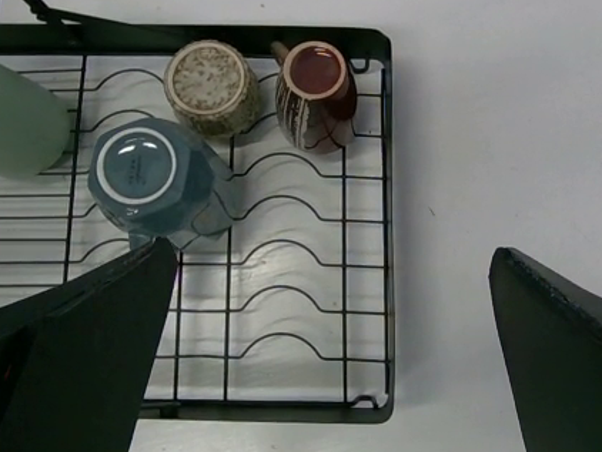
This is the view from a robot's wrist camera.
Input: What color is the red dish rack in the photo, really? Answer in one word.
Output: Black
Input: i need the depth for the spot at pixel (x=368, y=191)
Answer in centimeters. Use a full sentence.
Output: Looking through the camera, the spot at pixel (x=368, y=191) is about 46.6 centimetres away.
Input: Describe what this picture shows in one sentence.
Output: A dark wire dish rack on a white surface holds a blue-grey mug, a pale green item and two small speckled or patterned ceramic pieces, with dark gripper fingers at the left and right edges.
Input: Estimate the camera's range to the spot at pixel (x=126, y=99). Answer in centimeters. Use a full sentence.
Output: The spot at pixel (x=126, y=99) appears at a camera distance of 47.7 centimetres.
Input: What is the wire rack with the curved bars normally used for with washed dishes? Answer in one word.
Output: Drying
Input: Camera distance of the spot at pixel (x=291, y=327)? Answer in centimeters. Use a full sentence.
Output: Looking through the camera, the spot at pixel (x=291, y=327) is about 44.6 centimetres away.
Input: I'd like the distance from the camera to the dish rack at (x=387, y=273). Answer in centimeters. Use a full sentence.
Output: The range from the camera to the dish rack at (x=387, y=273) is 45.3 centimetres.
